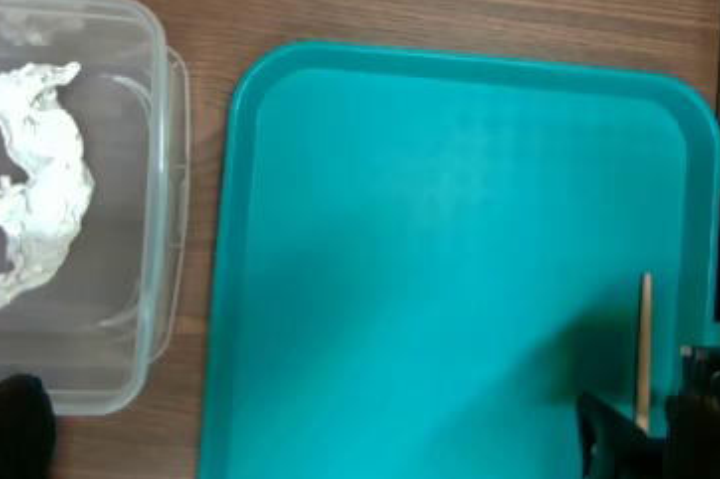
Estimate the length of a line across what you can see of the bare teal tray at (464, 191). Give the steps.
True size ≈ 30.4 cm
Edges: (215, 287), (709, 323)
Size in pixels = √((709 - 215)² + (323 - 287)²) = 495 px
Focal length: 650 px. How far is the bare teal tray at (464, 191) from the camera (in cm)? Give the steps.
Depth = focal length × true size / size in pixels = 650 × 30.4 / 495 = 39.9 cm
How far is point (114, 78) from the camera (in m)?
0.378
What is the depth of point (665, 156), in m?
0.412
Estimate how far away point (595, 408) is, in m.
0.353
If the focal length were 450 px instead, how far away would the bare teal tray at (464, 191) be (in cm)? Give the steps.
Depth = focal length × true size / size in pixels = 450 × 30.4 / 495 = 27.6 cm
